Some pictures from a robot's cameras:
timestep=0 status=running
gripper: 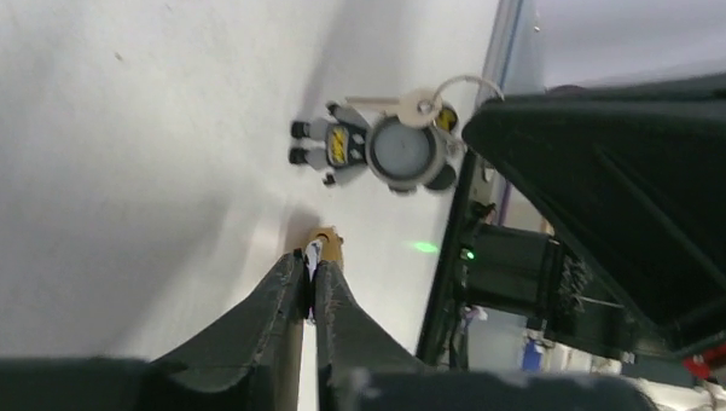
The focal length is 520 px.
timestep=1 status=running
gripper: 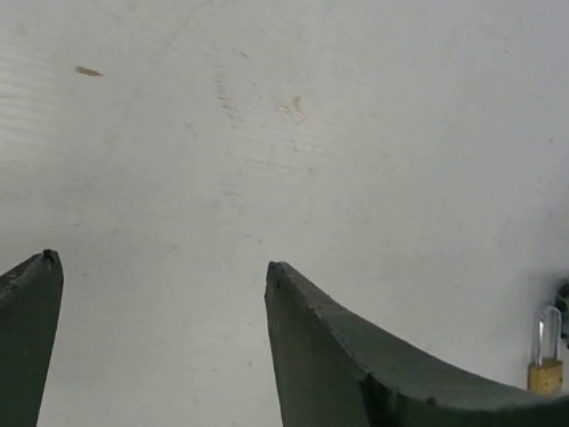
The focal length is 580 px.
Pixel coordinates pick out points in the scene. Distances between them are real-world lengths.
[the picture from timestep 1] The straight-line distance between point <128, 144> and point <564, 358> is 41.8 cm.
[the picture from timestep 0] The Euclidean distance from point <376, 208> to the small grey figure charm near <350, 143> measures 8.2 cm.
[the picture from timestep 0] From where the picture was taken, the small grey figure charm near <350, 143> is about 17.8 cm away.
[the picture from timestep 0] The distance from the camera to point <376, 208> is 25.6 cm.
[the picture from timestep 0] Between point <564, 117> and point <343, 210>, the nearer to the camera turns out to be point <564, 117>.
